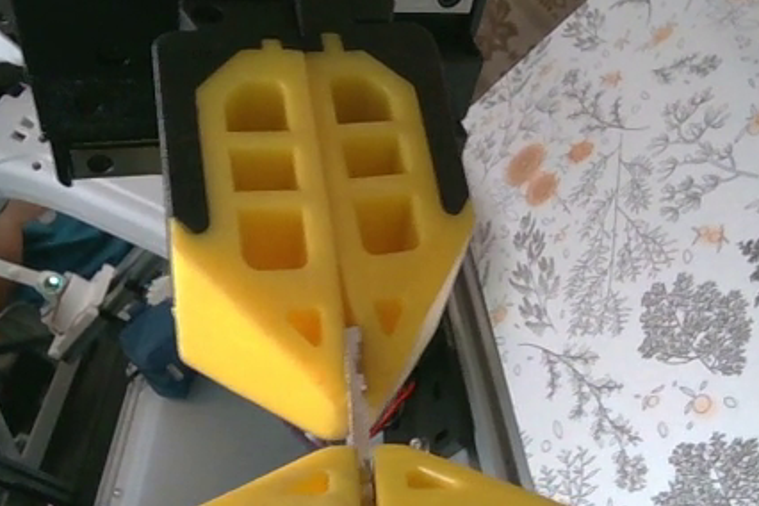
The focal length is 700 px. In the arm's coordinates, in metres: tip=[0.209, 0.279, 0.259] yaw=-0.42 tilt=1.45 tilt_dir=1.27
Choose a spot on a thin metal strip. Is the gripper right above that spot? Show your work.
Thin metal strip: at (355, 383)
Where the gripper would land: below the image
Offset right in the image ≈ 0.003 m
Offset up in the image ≈ 0.011 m
Image right, in the arm's axes = (cos(yaw), sin(yaw)) = (cos(-0.42), sin(-0.42)) = (0.913, -0.408)
Image up, in the arm's axes = (-sin(yaw), cos(yaw)) = (0.408, 0.913)
Move = offset right × image right + offset up × image up = 0.003 × (0.913, -0.408) + 0.011 × (0.408, 0.913) = (0.007, 0.009) m
Goal = tip + move = (0.209, 0.279) + (0.007, 0.009) = (0.216, 0.288) m
Length of the move = √(0.007² + 0.009²) = 0.011 m
Lined up (within 0.02 m)? 0.011 < 0.02, so yes
